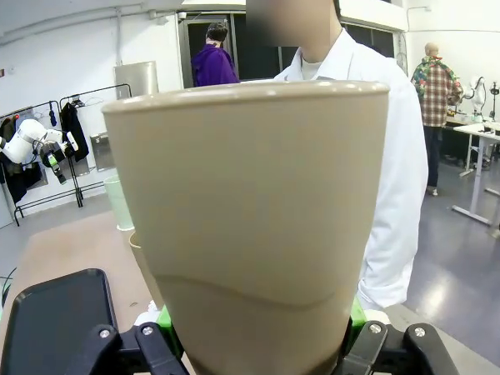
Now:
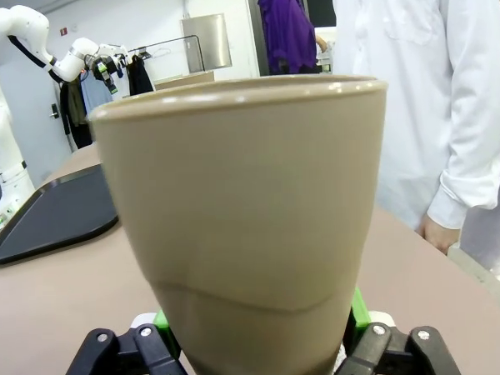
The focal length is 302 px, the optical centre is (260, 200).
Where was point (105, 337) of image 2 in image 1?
on the gripper
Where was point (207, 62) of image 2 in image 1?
hidden
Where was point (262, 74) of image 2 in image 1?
hidden
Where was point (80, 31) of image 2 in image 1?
[17, 74]
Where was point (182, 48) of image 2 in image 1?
[113, 97]
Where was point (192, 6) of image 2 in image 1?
[125, 52]
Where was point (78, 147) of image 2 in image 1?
[14, 199]
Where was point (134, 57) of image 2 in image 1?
[67, 104]
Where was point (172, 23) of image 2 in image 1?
[105, 70]
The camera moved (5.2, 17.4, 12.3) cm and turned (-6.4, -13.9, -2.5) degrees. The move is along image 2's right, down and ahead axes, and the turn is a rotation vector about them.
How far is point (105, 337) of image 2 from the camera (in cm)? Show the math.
Match in image 1: it moves with the camera, so can't triangulate
Depth ≈ 8.7 cm
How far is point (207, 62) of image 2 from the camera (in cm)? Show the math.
Match in image 1: hidden, so can't triangulate
Depth ≈ 375.1 cm
